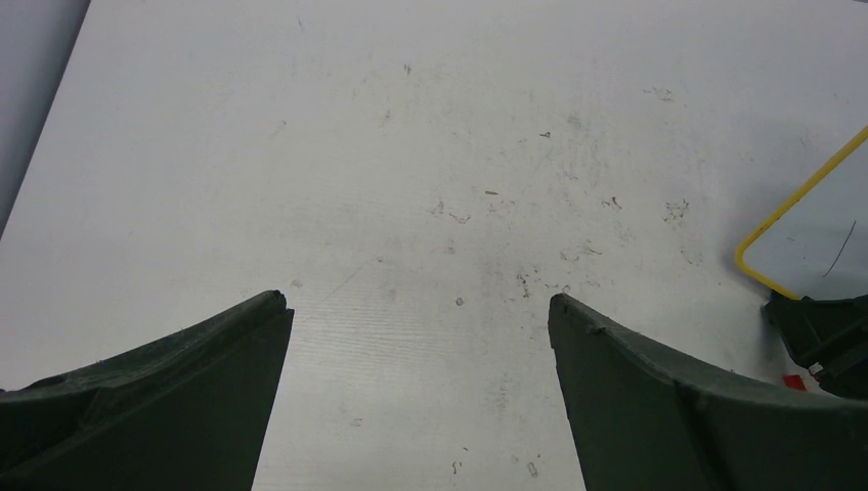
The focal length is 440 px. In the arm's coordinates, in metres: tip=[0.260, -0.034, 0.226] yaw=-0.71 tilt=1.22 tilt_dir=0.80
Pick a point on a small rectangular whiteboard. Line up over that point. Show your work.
Small rectangular whiteboard: pixel (803, 253)
Going straight down, the gripper lands at: (380, 360)
Error right in the picture ≈ 0.360 m
Error up in the picture ≈ 0.096 m
Picture right, in the arm's axes = (cos(yaw), sin(yaw)) = (cos(-0.71), sin(-0.71)) = (0.758, -0.652)
Picture up, in the arm's axes = (-sin(yaw), cos(yaw)) = (0.652, 0.758)
Move = error right × picture right + error up × picture up = 0.360 × (0.758, -0.652) + 0.096 × (0.652, 0.758) = (0.335, -0.162) m
Goal = tip + move = (0.260, -0.034) + (0.335, -0.162) = (0.595, -0.196) m
Length of the move = √(0.335² + (-0.162)²) = 0.372 m
Lined up before moving (within 0.02 m)? 0.372 ≥ 0.02, so no
